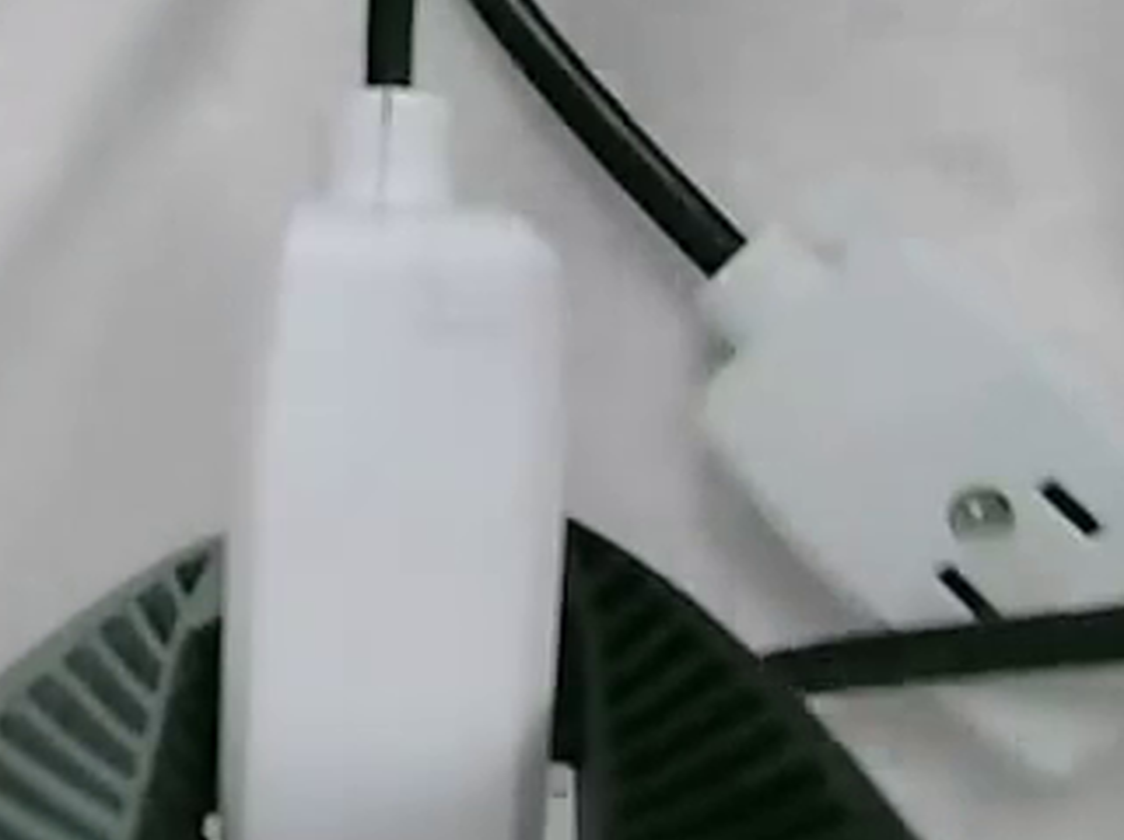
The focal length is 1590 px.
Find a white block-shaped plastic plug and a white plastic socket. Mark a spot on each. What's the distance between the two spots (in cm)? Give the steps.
White block-shaped plastic plug: pixel (393, 575), depth ~ 10.2 cm
White plastic socket: pixel (943, 474), depth ~ 12.2 cm
Gap across the image ~ 4.2 cm
Depth gap = 12.2 - 10.2 = 2.0 cm
Straight-line distance = sqrt(gap across the image**2 + depth gap**2) = sqrt(4.2**2 + 2.0**2) = 4.7 cm
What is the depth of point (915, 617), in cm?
12.2
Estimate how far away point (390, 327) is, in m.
0.104
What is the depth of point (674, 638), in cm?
10.9
